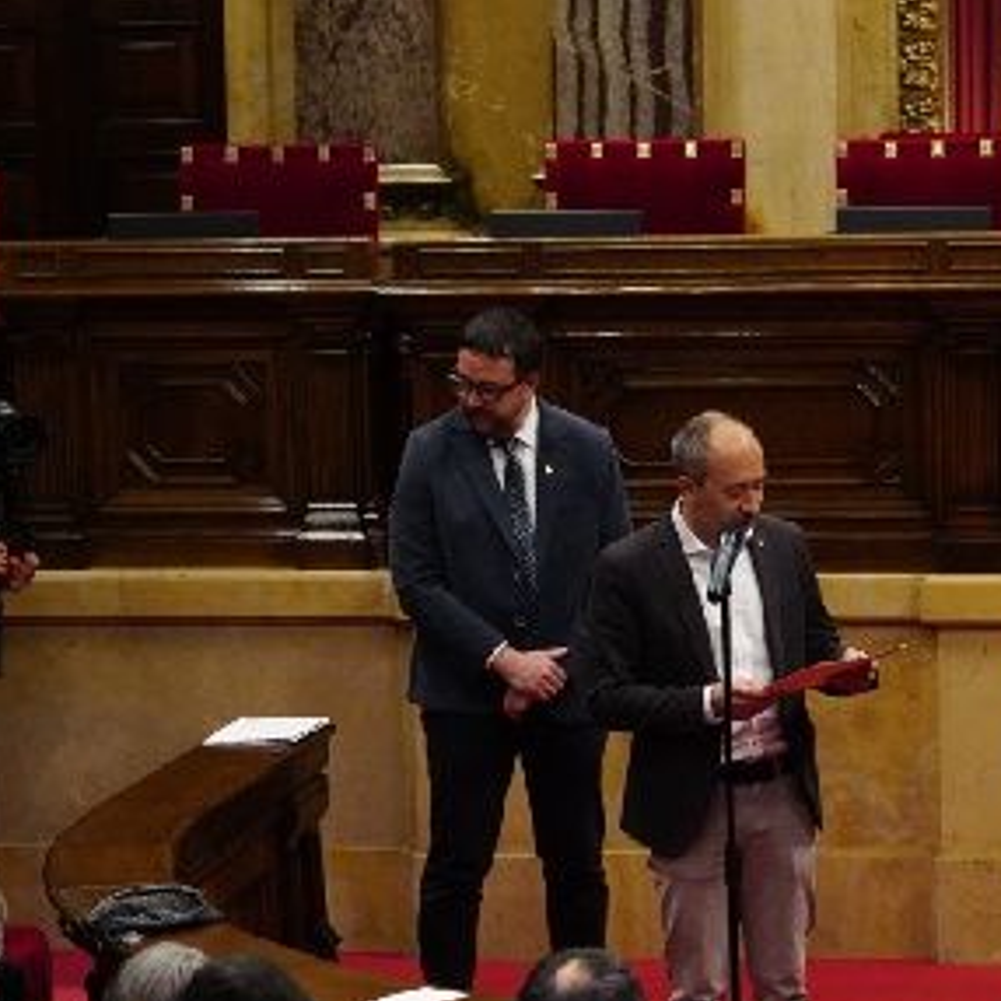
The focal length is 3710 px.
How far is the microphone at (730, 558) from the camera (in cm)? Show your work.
Edge pixels: (743, 523), (716, 604)
Real size across the view ≈ 14.4 cm
Apparent size = √((743 − 716)² + (604 − 523)²) = 85 px
Depth = focal length × real size ÷ apparent size = 3710 × 14.4 ÷ 85 = 628.5 cm
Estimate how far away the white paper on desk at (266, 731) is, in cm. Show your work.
Edge pixels: (211, 731), (323, 731)
Real size across the view ≈ 21.4 cm
Apparent size = 323 − 211 = 112 px
Depth = focal length × real size ÷ apparent size = 3710 × 21.4 ÷ 112 = 708.9 cm
